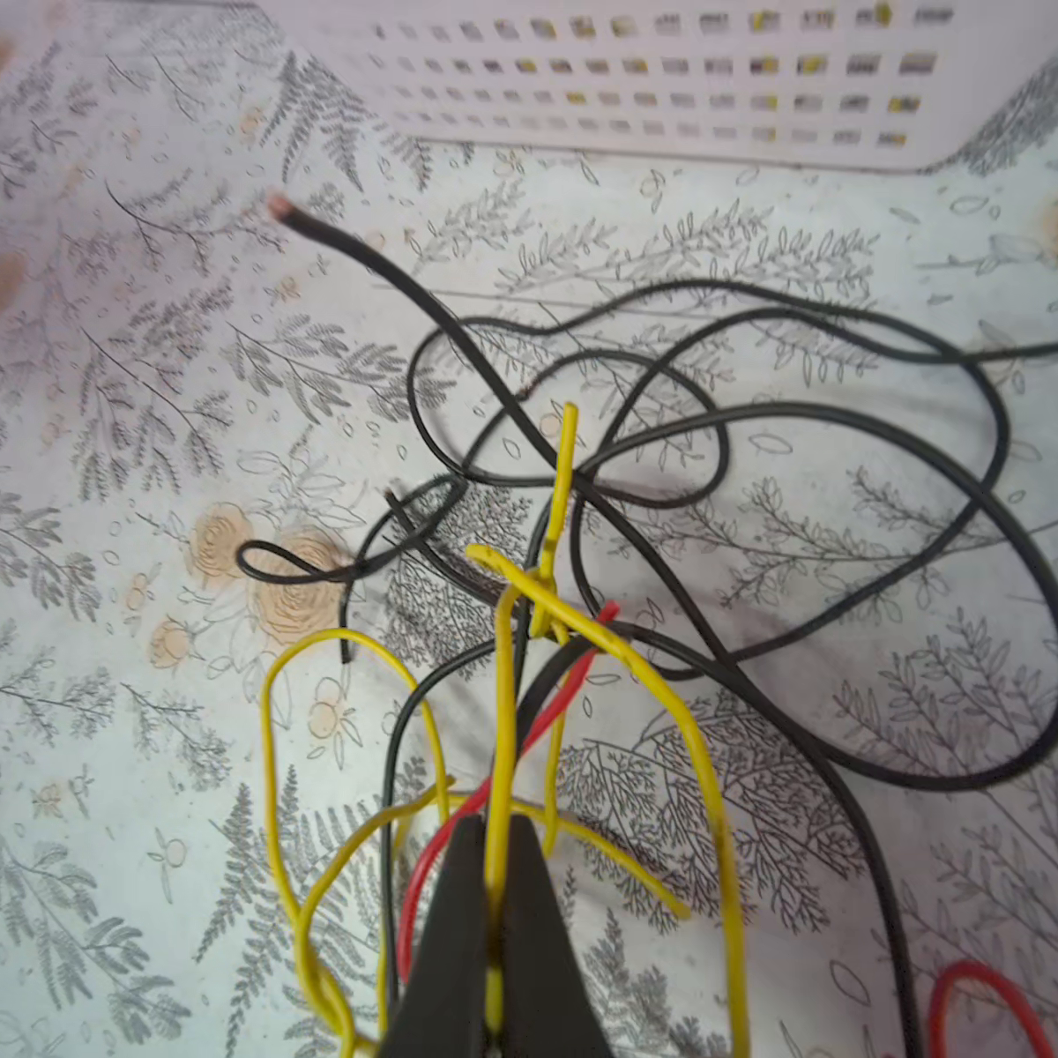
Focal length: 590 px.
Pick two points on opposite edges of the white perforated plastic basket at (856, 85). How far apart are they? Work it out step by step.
Actual size ~ 18.7 cm
Opposite edges: (348, 85), (1019, 85)
Size in pixels = 1019 - 348 = 671 px
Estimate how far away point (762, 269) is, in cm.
17.8
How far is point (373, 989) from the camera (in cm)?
16.4
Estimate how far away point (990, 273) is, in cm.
15.7
